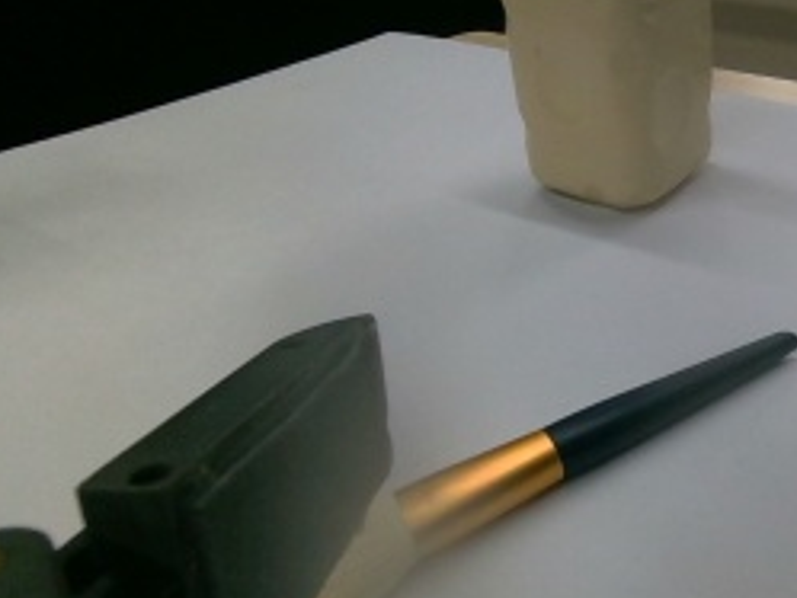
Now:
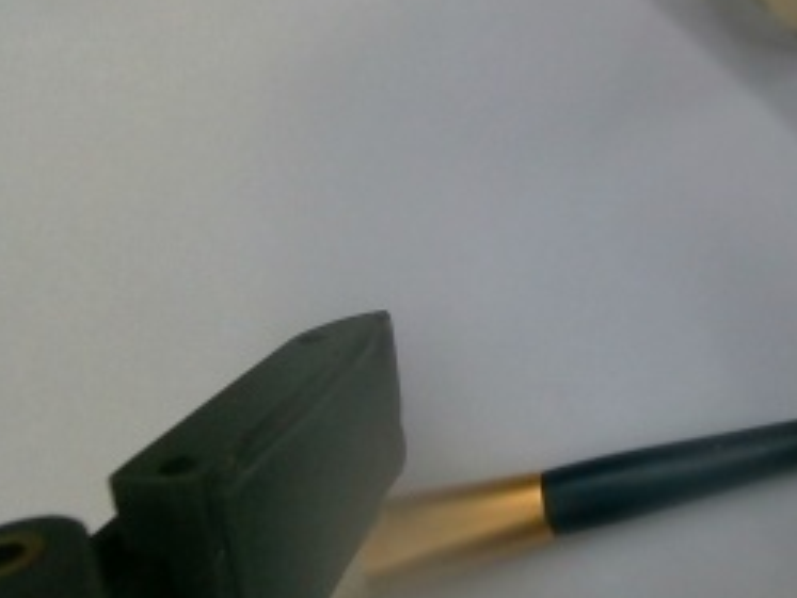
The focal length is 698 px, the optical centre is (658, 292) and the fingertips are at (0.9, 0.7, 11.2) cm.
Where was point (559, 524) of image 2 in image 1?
[567, 452]
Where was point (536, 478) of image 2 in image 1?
[537, 432]
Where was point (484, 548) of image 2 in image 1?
[506, 491]
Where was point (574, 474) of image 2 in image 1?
[572, 419]
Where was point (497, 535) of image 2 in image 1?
[516, 475]
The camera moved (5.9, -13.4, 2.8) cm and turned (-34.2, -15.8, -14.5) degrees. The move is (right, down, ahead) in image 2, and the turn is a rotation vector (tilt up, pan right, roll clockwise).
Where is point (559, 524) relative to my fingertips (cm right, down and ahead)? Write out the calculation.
In image 1: (567, 452)
Lens distortion: small
Without the rotation = (567, 452) rotated by (34.2, 15.8, 14.5) degrees = (782, 18)
Disparity in y = 18 − 524 = -506 px
Pixels from centre = 18 − 292 = -274 px
Depth = (focal length × move down − pixels from centre × move ahead) ÷ disparity = (698 × (-13.4) − (-274) × 2.8) ÷ (-506) = (-9353.2 − (-767.2)) ÷ (-506) = -8586 ÷ (-506) = 17.0 cm
Right of the camera = (x − centre x) × depth ÷ focal length = (559 − 658) × 17.0 ÷ 698 = -2.4 cm
Down from the camera = (y − centre y) × depth ÷ focal length = (524 − 292) × 17.0 ÷ 698 = 5.7 cm
From the fingertips = (right, down, depth) − fingertips = (-2.4, 5.7, 17.0) − (0.9, 0.7, 11.2) = (-3.3, 5.0, 5.8) cm
Is that point where the fingertips would close? no
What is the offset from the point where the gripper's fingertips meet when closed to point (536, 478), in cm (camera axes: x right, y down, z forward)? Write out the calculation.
In image 1: (537, 432)
Lens distortion: small
Without the rotation = (537, 432) rotated by (34.2, 15.8, 14.5) degrees = (757, -12)
Disparity in y = -12 − 478 = -490 px
Pixels from centre = -12 − 292 = -304 px
Depth = (focal length × move down − pixels from centre × move ahead) ÷ disparity = (698 × (-13.4) − (-304) × 2.8) ÷ (-490) = (-9353.2 − (-851.2)) ÷ (-490) = -8502 ÷ (-490) = 17.4 cm
Right of the camera = (x − centre x) × depth ÷ focal length = (536 − 658) × 17.4 ÷ 698 = -3.0 cm
Down from the camera = (y − centre y) × depth ÷ focal length = (478 − 292) × 17.4 ÷ 698 = 4.6 cm
From the fingertips = (right, down, depth) − fingertips = (-3.0, 4.6, 17.4) − (0.9, 0.7, 11.2) = (-3.9, 3.9, 6.2) cm
Is that point where the fingertips would close? no
